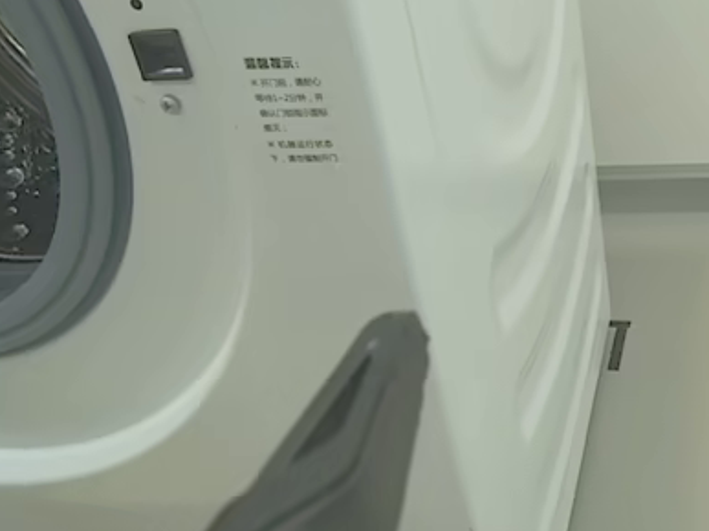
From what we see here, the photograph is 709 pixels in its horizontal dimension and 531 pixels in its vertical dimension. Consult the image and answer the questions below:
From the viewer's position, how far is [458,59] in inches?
17.41

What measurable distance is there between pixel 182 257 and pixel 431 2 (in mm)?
168

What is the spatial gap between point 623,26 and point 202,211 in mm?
636

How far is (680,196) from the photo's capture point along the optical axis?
1079mm

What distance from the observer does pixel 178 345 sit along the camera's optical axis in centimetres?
49.8

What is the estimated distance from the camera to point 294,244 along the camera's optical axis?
41.1cm

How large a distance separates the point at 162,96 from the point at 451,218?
13.5cm

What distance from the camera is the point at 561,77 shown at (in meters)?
0.652

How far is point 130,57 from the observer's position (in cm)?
40.6

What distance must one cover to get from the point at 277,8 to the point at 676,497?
53.3 centimetres

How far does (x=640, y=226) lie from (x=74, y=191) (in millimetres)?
741

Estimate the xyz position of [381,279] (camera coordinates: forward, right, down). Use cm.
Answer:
(40.4, 1.2, 0.6)

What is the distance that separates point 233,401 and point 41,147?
0.174m

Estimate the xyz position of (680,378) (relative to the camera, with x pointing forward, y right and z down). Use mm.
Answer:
(815, 298, 108)

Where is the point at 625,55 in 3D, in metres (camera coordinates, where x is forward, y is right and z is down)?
(0.942, 0.286, -0.226)

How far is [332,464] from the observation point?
9.2 centimetres

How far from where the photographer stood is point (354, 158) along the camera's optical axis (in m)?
0.374

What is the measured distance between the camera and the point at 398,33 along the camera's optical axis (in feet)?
1.220
